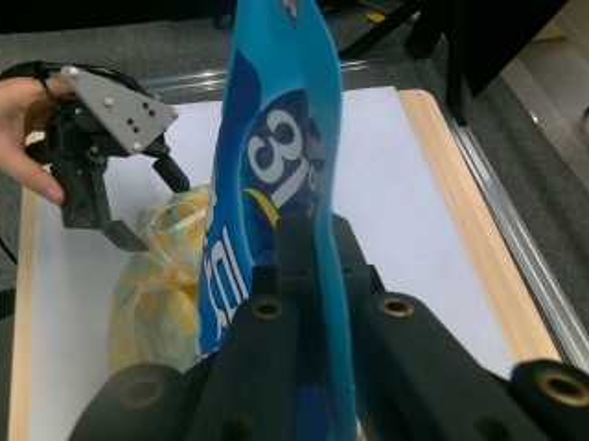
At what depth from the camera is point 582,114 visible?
1.61m

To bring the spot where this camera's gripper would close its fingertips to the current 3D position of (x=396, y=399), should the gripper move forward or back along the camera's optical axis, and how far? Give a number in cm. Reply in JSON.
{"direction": "back", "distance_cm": 5.3}

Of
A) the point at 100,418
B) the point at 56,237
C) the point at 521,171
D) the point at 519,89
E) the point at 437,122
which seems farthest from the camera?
the point at 519,89

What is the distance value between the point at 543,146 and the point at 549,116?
157mm

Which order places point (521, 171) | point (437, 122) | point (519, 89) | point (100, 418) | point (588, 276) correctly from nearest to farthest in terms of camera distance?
point (100, 418) → point (437, 122) → point (588, 276) → point (521, 171) → point (519, 89)

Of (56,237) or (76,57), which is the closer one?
(56,237)

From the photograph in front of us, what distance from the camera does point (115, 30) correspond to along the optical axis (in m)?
1.44

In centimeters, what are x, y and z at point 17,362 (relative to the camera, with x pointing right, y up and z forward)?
(-27.8, -14.3, 38.4)

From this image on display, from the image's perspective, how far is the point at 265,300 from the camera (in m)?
0.07

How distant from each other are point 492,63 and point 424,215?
1.02m

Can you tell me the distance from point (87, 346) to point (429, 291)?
383 millimetres

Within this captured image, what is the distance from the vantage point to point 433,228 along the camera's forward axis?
518mm

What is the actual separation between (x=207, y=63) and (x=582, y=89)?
1509mm

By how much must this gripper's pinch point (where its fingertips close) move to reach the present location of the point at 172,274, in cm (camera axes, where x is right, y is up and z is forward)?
(-11.7, -4.4, 25.4)

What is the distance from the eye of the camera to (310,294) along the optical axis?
0.264 ft

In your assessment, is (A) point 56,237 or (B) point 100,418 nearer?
(B) point 100,418

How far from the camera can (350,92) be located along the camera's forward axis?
60.1 centimetres

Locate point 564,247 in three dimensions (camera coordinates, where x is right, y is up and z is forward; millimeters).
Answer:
(871, -87, 1335)

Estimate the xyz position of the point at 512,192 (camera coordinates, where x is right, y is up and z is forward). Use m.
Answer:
(0.744, 0.097, 1.403)

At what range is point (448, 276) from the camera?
19.35 inches

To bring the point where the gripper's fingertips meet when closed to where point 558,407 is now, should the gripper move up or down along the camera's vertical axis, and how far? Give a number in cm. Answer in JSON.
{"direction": "down", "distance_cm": 1.8}

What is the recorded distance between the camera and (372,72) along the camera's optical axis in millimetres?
1487

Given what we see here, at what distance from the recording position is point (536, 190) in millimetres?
1423

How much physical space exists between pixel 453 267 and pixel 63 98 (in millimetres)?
449

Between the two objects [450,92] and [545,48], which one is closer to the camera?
[450,92]

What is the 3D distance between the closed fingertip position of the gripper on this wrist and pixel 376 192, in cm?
43.2

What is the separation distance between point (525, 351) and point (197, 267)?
391 mm
